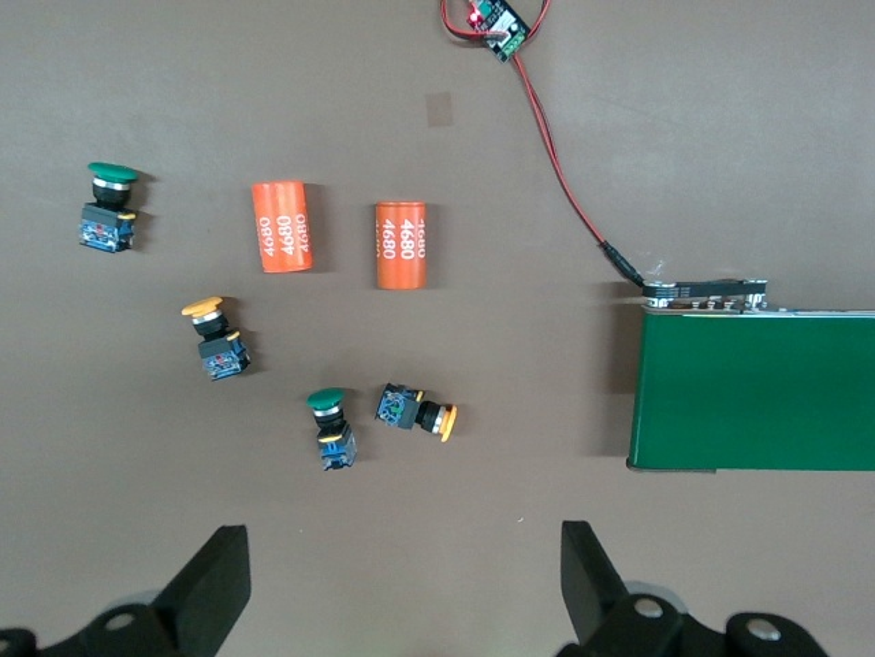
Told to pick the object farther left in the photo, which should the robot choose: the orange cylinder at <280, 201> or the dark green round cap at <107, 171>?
the dark green round cap
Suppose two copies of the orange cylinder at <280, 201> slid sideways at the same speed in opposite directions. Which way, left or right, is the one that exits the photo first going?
left
